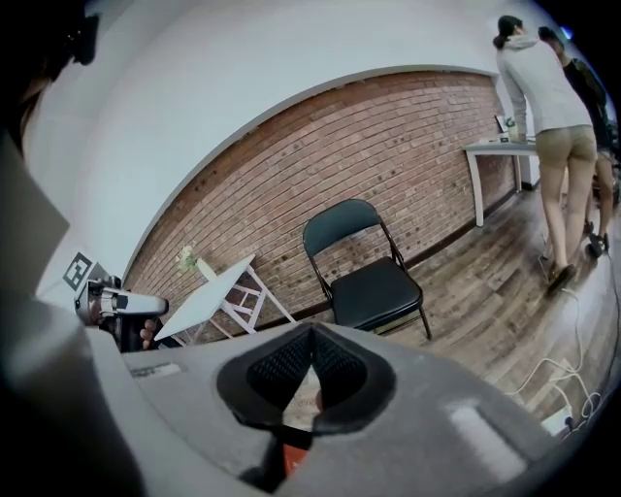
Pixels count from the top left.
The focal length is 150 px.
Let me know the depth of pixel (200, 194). 861 millimetres
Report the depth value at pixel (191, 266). 892 millimetres
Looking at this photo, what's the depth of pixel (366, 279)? 753 millimetres
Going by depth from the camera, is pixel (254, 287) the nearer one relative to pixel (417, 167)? No
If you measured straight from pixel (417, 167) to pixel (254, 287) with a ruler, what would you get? 1527 millimetres
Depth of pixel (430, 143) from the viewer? 765 millimetres
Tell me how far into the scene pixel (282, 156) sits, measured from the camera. 809 millimetres
